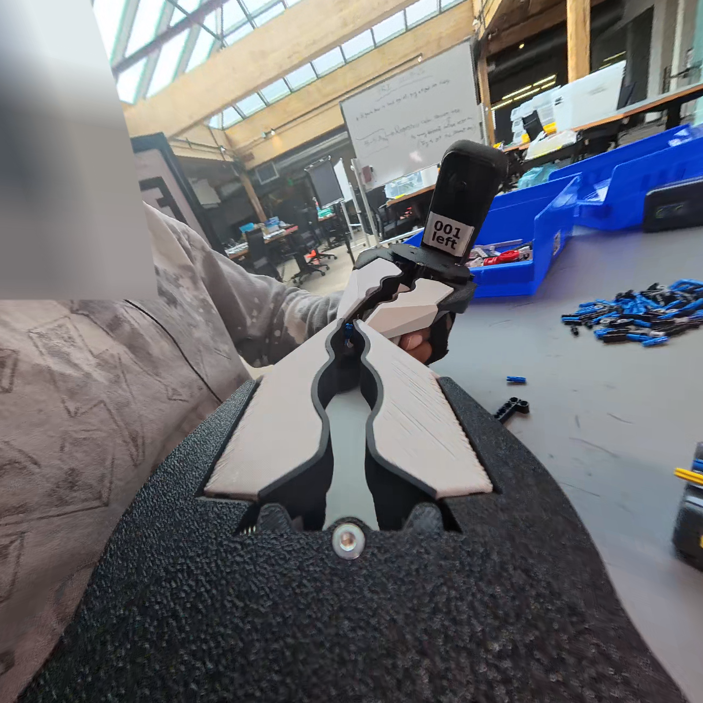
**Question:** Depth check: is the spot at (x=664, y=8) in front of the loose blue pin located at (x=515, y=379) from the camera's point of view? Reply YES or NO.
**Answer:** NO

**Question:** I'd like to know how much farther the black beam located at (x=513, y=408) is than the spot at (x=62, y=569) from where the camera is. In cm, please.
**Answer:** 7.4

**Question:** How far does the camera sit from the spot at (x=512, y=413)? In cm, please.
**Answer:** 24.1

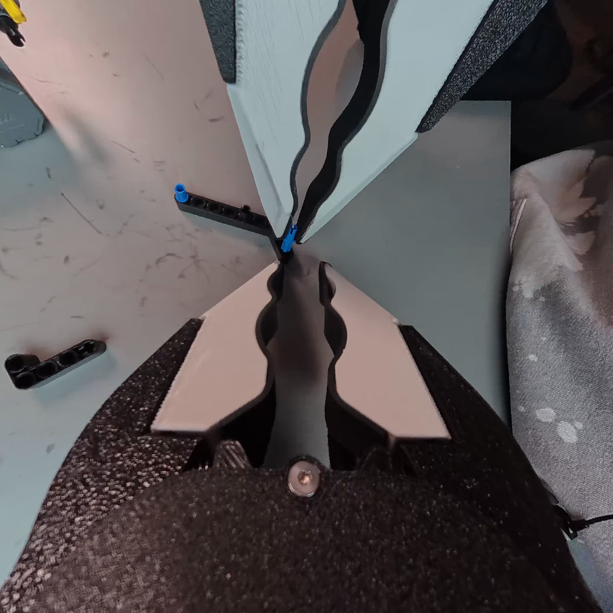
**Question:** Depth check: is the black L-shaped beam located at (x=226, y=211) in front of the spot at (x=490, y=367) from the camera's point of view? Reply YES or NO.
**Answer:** YES

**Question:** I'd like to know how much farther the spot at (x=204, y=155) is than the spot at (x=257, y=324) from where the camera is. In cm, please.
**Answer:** 5.9

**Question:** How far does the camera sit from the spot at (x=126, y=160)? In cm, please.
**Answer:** 14.2

